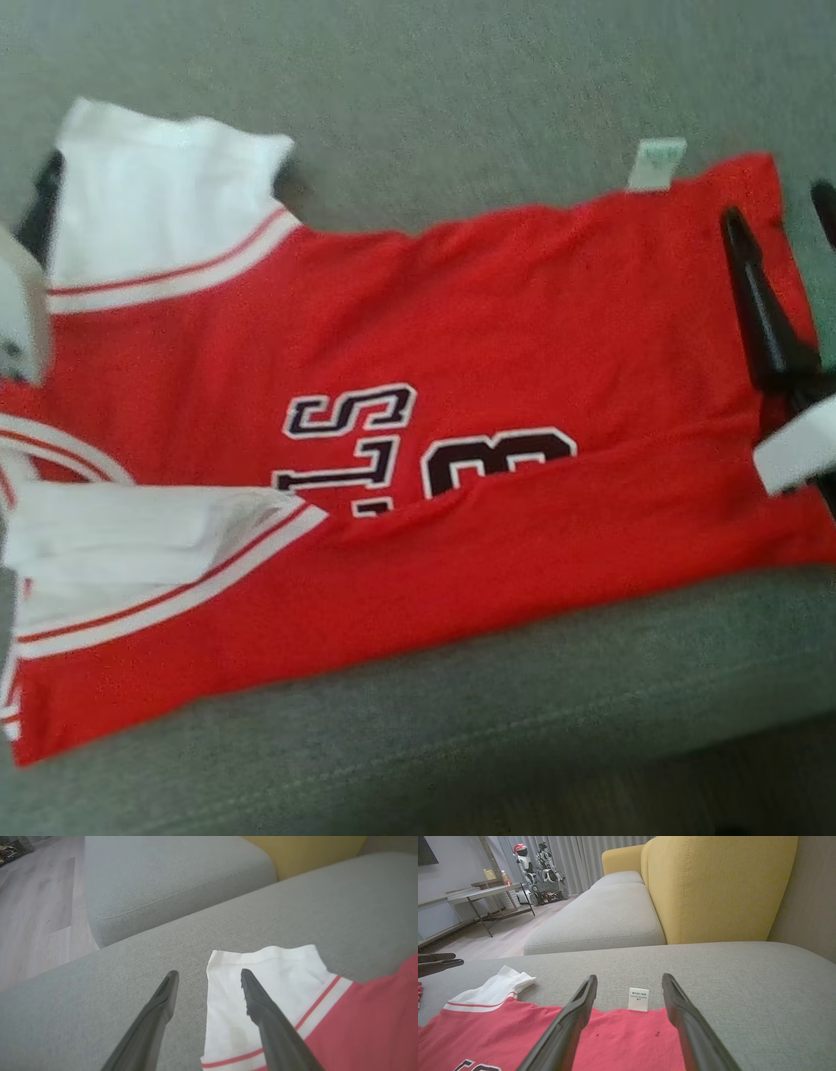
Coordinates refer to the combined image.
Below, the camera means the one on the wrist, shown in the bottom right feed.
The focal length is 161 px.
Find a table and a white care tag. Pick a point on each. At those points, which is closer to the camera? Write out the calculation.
Table: at (484, 892), depth: about 162.8 cm
White care tag: at (638, 999), depth: about 21.6 cm
Compare the depths: 21.6 < 162.8
Answer: white care tag
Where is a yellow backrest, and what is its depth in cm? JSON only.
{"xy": [712, 888], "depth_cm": 41.6}
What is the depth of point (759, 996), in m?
0.226
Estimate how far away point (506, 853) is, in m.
3.042
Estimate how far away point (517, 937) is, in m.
1.676
